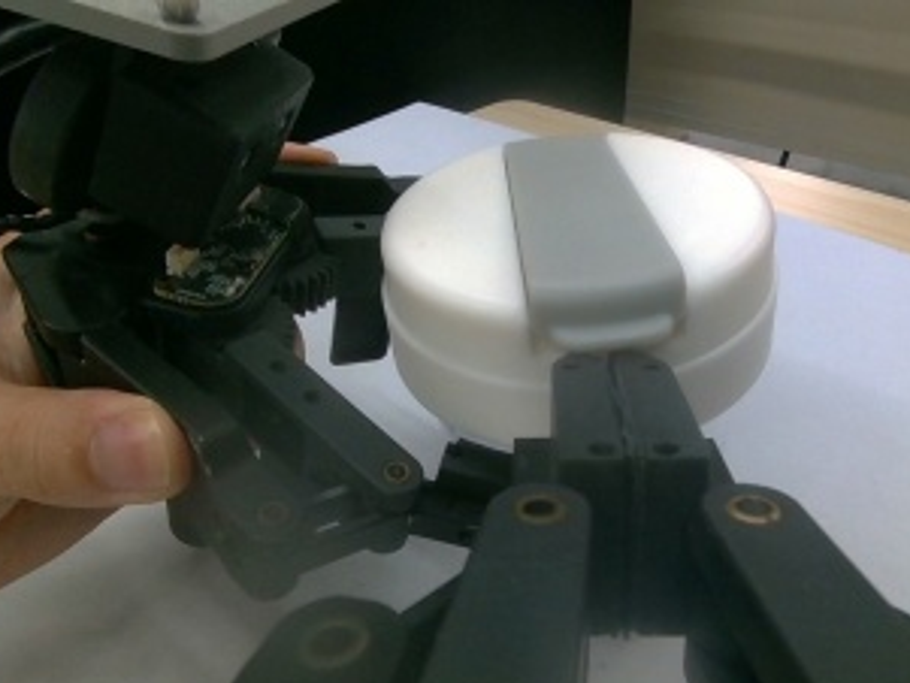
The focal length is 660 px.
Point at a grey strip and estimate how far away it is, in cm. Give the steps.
Location: (588, 228)
Edge pixels: (518, 253), (661, 231)
Apparent size = √((661 − 518)² + (253 − 231)²) = 145 px
Real size ≈ 2.2 cm
Depth = focal length × real size / apparent size = 660 × 2.2 / 145 = 10.0 cm
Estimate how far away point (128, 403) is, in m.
0.108
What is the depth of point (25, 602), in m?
0.204
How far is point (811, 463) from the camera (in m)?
0.224
